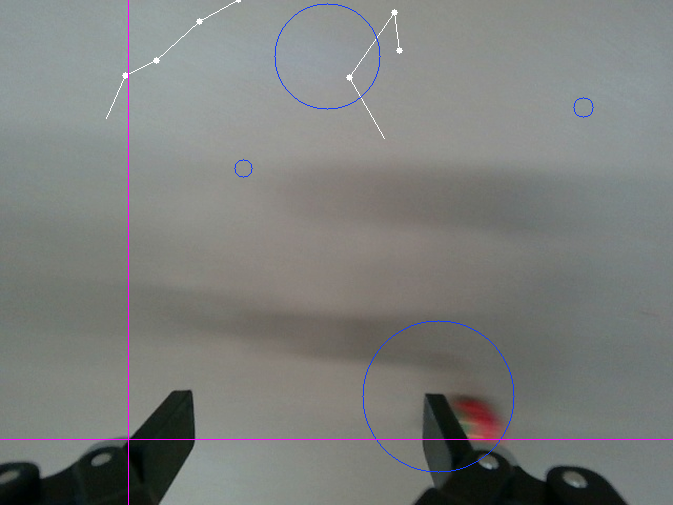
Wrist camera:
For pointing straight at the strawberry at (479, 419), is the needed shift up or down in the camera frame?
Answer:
Down.
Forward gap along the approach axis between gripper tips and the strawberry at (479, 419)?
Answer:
About 3.4 in.
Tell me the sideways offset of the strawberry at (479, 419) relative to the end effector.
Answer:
4.0 in to the right.
